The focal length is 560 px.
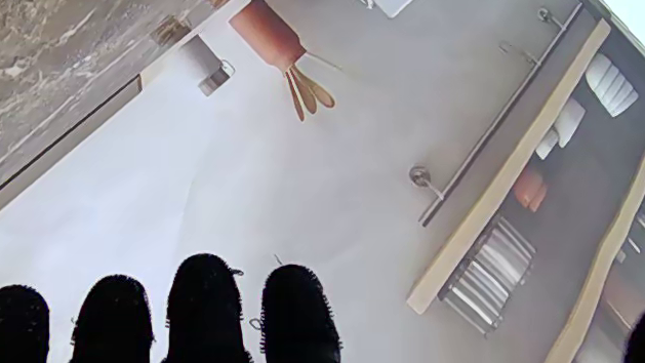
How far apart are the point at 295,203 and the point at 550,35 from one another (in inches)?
22.86

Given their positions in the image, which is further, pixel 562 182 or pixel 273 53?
pixel 562 182

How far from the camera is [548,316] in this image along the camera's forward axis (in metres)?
0.836

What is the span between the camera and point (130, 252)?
0.597 metres

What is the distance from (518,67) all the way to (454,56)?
122mm

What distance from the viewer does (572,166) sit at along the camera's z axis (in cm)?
95.9

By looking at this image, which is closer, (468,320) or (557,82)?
(468,320)

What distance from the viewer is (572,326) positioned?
85.2 centimetres

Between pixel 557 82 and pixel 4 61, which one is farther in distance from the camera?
pixel 557 82

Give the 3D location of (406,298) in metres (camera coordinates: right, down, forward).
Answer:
(0.104, 0.151, 0.739)

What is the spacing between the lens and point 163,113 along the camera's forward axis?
66.9 cm

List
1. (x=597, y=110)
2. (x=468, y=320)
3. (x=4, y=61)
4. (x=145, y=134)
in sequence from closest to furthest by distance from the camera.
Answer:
(x=4, y=61) < (x=145, y=134) < (x=468, y=320) < (x=597, y=110)

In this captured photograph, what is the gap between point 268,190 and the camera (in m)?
0.701

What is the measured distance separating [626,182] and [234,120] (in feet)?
2.178

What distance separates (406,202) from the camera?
0.789 m

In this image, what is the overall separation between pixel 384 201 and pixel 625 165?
0.472 m

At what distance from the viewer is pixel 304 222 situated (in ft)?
2.329

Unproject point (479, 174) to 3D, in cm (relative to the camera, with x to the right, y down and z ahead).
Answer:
(21.7, -0.7, 86.4)

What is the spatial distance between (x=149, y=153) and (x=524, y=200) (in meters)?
0.553

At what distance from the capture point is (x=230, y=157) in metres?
0.692

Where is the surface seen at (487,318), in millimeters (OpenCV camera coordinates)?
(215, 185, 786)

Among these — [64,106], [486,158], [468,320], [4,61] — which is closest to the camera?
[4,61]

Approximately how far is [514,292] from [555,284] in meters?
0.077
